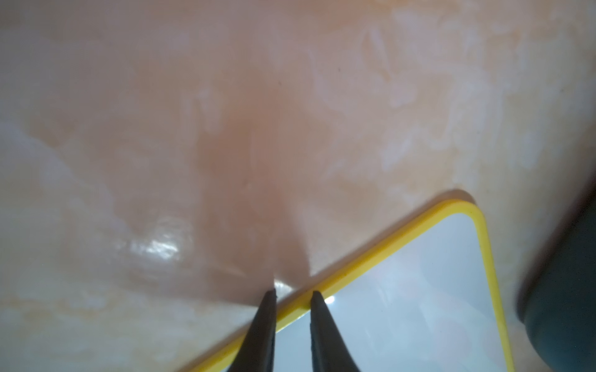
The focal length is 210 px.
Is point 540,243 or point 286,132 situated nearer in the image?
point 286,132

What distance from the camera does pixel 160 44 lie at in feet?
0.208

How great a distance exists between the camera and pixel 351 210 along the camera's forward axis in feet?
0.305

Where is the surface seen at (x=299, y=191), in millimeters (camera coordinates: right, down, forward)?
(2, 4, 85)

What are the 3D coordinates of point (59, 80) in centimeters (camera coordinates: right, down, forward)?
(-6.9, -2.8, 6.0)

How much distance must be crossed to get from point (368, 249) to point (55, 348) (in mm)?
133

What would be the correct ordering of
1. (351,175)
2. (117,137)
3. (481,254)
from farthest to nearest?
(481,254)
(351,175)
(117,137)

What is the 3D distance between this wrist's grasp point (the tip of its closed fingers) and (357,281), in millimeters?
33

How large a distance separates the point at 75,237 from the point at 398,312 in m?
0.149

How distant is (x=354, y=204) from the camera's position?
9.3cm

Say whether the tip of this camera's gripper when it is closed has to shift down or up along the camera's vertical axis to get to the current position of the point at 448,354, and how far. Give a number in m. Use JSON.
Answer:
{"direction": "down", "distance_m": 0.056}

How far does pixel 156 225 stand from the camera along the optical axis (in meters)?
0.077

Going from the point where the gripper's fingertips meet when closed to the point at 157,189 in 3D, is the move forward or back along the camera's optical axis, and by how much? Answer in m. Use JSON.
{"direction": "back", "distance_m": 0.022}

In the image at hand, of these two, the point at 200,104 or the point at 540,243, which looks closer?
the point at 200,104

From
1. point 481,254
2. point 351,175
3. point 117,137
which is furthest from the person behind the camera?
point 481,254

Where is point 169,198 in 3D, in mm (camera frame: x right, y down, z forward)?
(-45, 5, 75)

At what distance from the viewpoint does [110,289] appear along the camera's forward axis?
0.259ft

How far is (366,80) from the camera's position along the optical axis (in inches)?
3.15

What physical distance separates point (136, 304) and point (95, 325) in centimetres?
1.7

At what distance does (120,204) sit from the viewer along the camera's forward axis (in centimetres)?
7.2

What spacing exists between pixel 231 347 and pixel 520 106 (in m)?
0.172

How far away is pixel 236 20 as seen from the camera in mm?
66

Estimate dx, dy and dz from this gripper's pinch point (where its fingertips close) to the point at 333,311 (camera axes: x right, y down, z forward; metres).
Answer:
(0.020, 0.011, 0.010)

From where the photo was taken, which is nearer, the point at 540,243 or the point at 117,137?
the point at 117,137

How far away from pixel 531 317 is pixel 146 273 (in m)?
0.221

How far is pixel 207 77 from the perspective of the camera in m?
0.068

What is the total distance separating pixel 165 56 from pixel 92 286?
0.082 m
